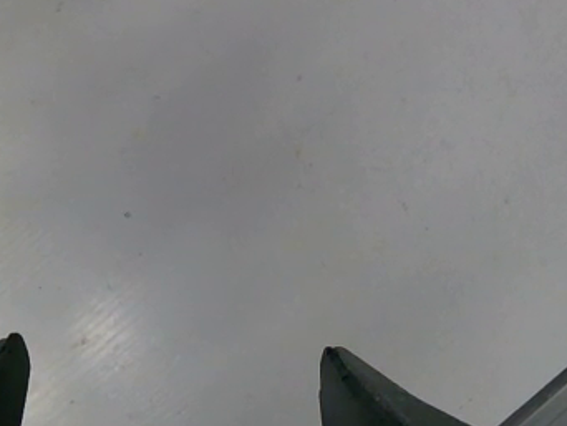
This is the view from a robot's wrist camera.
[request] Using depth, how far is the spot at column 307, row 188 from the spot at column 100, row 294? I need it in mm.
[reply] 135
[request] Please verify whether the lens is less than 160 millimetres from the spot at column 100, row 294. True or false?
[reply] false
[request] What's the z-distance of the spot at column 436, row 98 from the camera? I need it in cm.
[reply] 41.6
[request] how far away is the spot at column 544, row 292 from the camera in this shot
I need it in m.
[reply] 0.468
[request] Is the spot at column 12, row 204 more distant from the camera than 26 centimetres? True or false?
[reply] true
